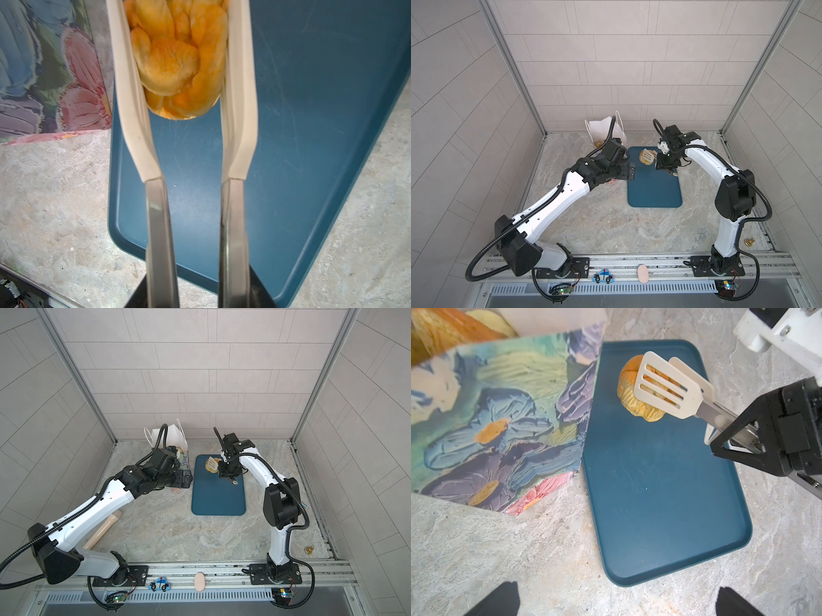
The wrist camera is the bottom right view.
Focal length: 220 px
For alignment with the blue tray located at (654, 498), what lateral step should the arm take?

Looks like 6.2 centimetres right.

How do I get my jaws over to the paper bag located at (470, 415)? Need all three directions.

6.5 centimetres left, 6.5 centimetres up and 3.6 centimetres forward in the gripper frame.

40 centimetres forward along the gripper axis — would that still leave it short of the blue tray located at (654, 498)? Answer yes or no.

No.

